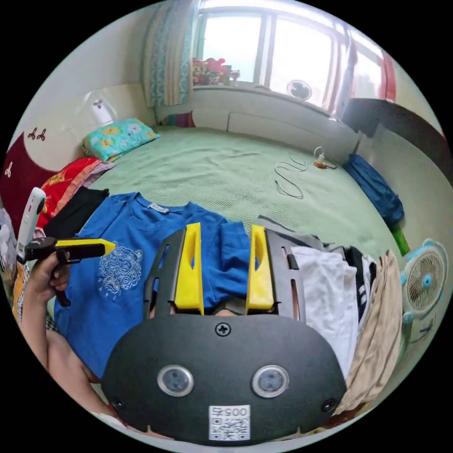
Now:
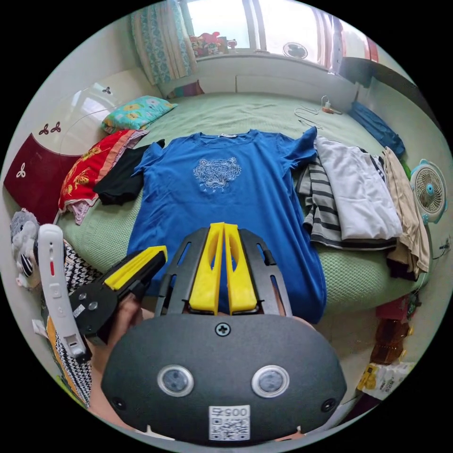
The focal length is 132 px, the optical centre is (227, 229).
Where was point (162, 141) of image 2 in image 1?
[106, 191]
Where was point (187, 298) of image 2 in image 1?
on the gripper
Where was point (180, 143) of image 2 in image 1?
[113, 204]
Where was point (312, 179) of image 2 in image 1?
hidden
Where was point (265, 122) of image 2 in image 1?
[225, 184]
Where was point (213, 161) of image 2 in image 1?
[122, 249]
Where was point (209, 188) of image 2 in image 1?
[106, 290]
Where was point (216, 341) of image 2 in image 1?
on the gripper
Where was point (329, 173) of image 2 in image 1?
hidden
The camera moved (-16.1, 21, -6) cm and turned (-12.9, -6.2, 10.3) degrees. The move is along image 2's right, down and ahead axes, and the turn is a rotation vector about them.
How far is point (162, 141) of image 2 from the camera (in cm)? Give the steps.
Same point in image 1: (106, 191)
Lens distortion: too large to triangulate
Estimated depth ≈ 40.8 cm
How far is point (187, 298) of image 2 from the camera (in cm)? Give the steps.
Same point in image 1: it moves with the camera, so can't triangulate
Estimated depth ≈ 6.0 cm
